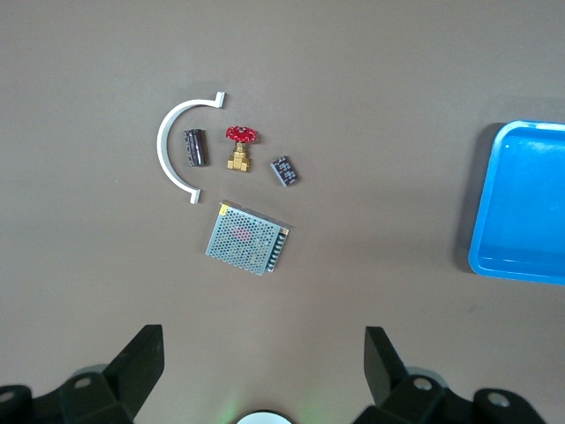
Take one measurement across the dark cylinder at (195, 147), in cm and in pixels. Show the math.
Real size ~ 6.3 cm
Edge pixels: (193, 129), (198, 165)
Apparent size = sqrt((198 - 193)**2 + (165 - 129)**2) = 36 px
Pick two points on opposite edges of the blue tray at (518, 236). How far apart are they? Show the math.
Real size ~ 26.4 cm
Edge pixels: (516, 121), (516, 278)
Apparent size = 278 - 121 = 157 px
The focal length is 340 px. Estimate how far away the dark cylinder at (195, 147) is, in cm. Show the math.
Distance = focal length * real size / apparent size = 340 * 6.3 / 36 = 59.5 cm
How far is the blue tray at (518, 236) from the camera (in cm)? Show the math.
Distance = focal length * real size / apparent size = 340 * 26.4 / 157 = 57.2 cm
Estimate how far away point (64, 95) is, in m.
0.610
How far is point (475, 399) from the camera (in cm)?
9.9
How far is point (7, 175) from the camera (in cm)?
64.8
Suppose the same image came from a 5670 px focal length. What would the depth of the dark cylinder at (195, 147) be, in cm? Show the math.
Distance = focal length * real size / apparent size = 5670 * 6.3 / 36 = 992.2 cm
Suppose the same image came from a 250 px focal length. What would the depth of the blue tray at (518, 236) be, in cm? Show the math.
Distance = focal length * real size / apparent size = 250 * 26.4 / 157 = 42.0 cm
